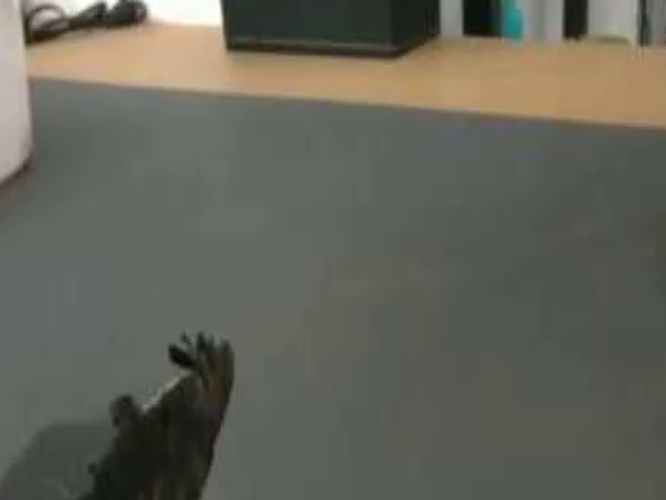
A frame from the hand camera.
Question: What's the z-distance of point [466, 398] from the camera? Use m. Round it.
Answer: The depth is 0.29 m.

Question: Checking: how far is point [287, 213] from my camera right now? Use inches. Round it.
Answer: About 18 in from the camera.

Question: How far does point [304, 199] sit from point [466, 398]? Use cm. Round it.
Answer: Just about 21 cm.

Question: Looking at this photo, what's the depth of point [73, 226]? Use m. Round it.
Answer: Somewhere near 0.48 m.

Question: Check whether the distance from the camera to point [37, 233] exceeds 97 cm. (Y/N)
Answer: N.

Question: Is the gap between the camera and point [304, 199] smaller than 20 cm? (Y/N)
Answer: N.

